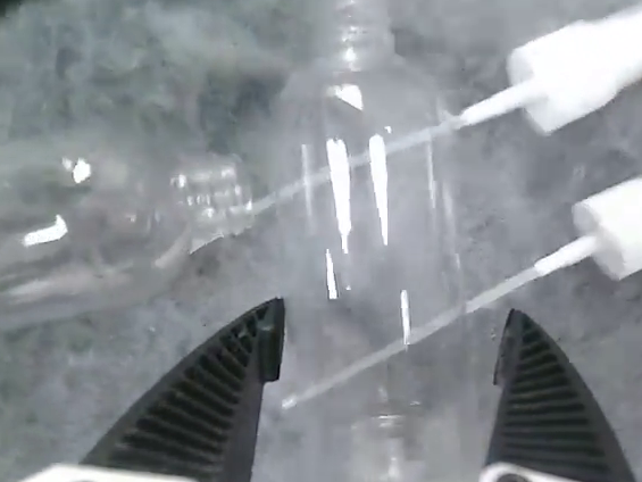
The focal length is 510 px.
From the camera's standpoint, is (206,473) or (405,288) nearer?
(206,473)

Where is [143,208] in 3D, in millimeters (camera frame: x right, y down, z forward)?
(-49, -9, 145)

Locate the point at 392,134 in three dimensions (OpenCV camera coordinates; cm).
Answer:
(2.1, -3.1, 14.9)

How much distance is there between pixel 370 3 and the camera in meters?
0.14

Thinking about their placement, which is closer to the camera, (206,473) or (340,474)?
(206,473)

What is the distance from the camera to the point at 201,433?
0.09 m

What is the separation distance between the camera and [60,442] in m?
0.16

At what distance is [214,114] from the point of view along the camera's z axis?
0.15 meters

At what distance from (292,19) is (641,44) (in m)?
0.10

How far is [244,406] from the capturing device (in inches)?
3.99

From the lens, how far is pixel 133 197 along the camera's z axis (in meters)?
0.14

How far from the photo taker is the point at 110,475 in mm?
76

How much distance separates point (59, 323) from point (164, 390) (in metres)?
0.07

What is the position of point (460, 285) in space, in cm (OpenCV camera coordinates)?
(4.3, 1.4, 15.5)

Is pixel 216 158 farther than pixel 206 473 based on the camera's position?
Yes

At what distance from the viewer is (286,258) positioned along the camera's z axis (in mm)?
152

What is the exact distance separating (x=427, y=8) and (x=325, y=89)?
0.04 meters

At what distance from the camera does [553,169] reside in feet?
0.49

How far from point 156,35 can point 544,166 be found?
117 millimetres

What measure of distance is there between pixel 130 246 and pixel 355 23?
89 mm

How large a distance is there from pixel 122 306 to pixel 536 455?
0.382 feet
